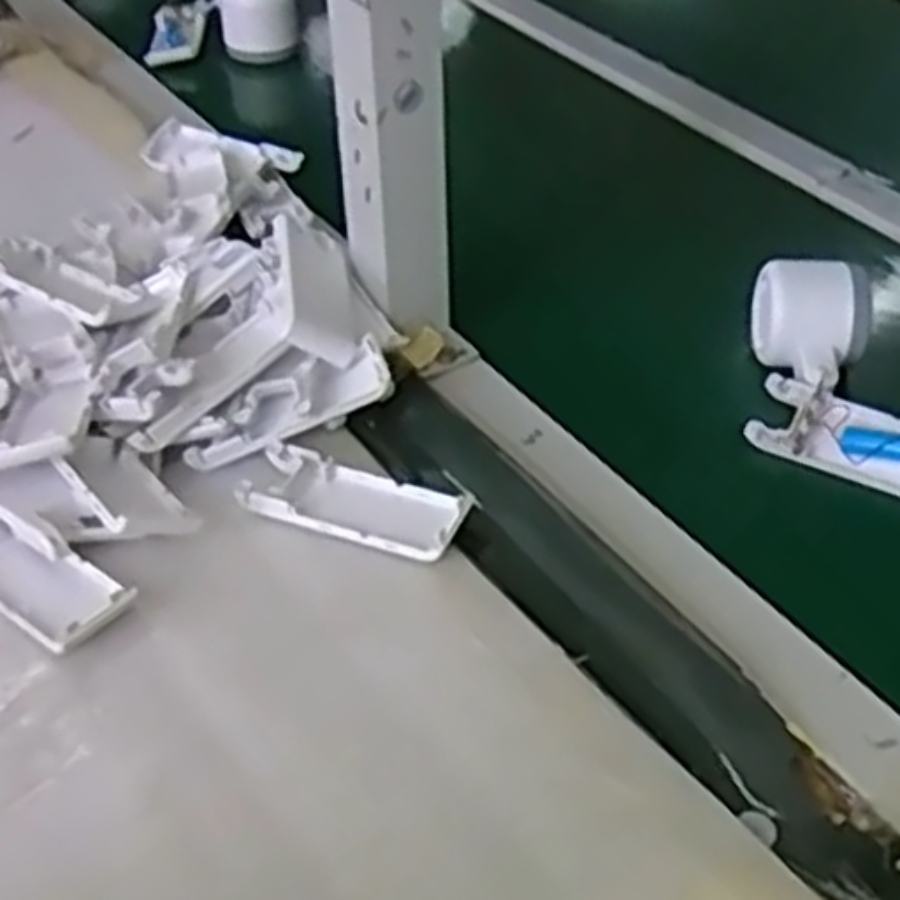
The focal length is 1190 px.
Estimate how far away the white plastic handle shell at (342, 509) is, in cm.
55.3
